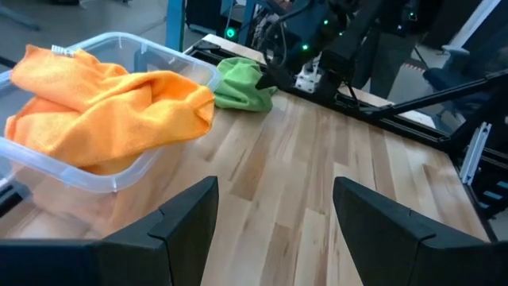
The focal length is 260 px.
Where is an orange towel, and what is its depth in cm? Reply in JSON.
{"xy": [103, 114], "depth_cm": 23.9}
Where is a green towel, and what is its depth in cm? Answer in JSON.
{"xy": [239, 95], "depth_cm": 55.1}
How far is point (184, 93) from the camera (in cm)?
31.6
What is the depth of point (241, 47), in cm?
82.4
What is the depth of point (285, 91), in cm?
69.5
